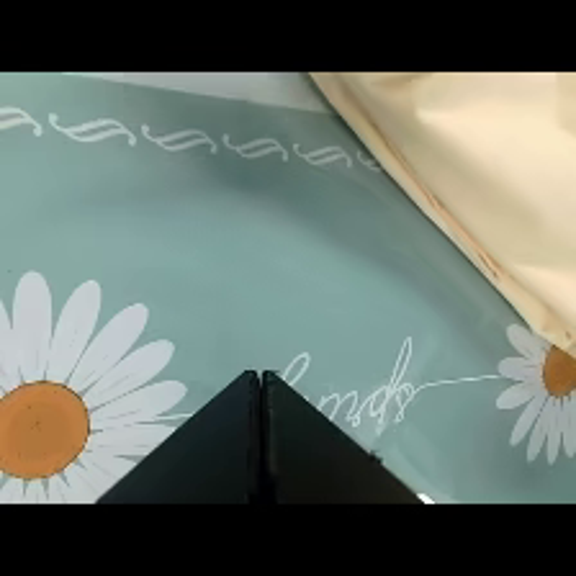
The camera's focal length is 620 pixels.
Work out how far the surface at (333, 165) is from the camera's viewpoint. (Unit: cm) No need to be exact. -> About 29 cm.
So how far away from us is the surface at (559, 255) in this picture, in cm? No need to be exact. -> 30 cm.
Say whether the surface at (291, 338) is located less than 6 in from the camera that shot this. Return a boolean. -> False
